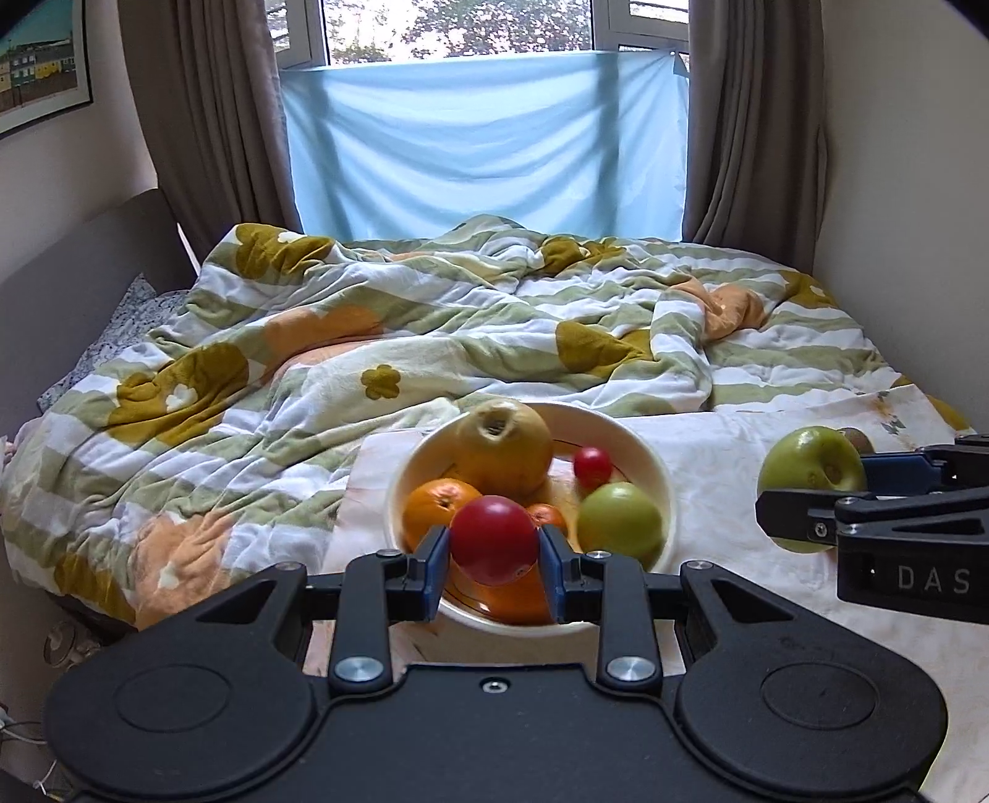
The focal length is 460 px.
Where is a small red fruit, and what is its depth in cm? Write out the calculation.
Location: (592, 467)
Opposite edges: (575, 476), (609, 458)
Size in pixels = √((609 - 575)² + (476 - 458)²) = 38 px
True size ≈ 2.9 cm
Depth = focal length · true size / size in pixels = 460 · 2.9 / 38 = 35.1 cm
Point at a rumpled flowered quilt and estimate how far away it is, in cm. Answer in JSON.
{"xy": [433, 322], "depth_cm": 87.5}
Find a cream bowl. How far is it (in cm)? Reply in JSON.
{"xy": [656, 470], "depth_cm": 31.4}
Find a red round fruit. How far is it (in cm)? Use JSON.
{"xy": [493, 539], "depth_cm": 14.1}
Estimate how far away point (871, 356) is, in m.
0.73
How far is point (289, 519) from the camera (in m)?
0.55
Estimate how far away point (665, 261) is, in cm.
109.0
